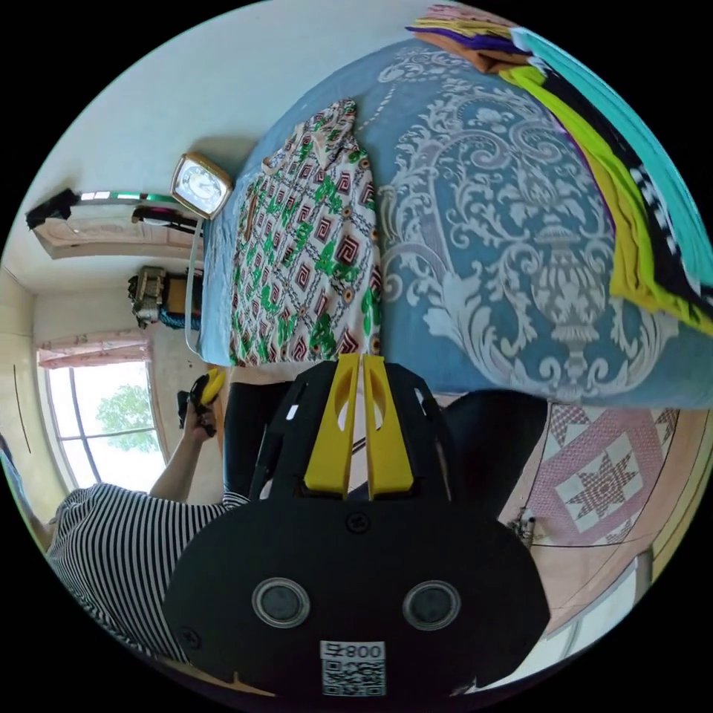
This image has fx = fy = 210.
How far into the scene is pixel column 245, row 477, counting from the camera? Round it. Reply in plain English.
It's 51 cm away.
Estimate the camera's range to pixel column 243, row 258. Round it. Reply in plain English.
Roughly 73 cm from the viewpoint.
Pixel column 304, row 207 — depth? Round it. Reply in plain English.
Pixel column 304, row 207 sits about 44 cm away.
